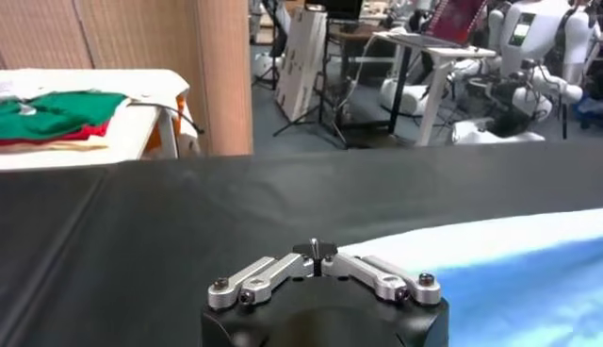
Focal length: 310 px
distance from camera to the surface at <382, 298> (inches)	6.2
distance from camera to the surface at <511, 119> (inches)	78.2
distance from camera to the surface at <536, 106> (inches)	71.8
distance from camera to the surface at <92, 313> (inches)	10.6
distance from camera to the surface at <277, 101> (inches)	121.2
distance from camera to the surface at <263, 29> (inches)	194.0
